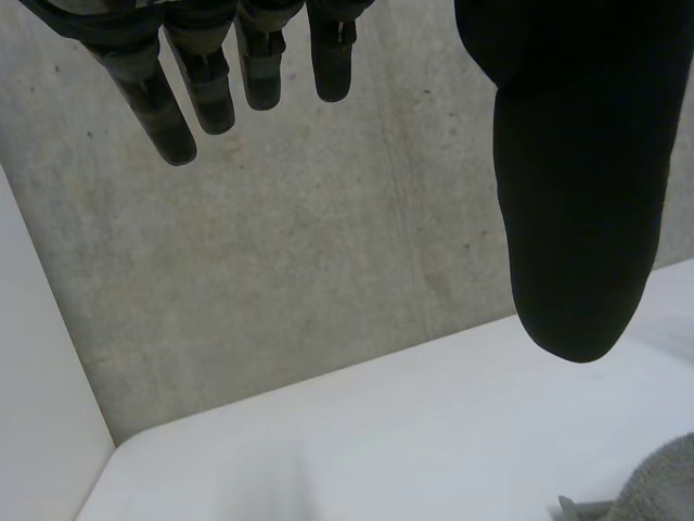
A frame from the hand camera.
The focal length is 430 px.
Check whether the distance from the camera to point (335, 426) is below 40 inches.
yes

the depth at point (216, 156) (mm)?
approx. 656 millimeters

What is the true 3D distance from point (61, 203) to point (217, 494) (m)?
approx. 0.471 meters

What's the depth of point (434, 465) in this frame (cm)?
approx. 48.7 centimeters

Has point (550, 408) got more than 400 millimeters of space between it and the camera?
yes

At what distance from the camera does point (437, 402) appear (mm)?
approx. 600 millimeters

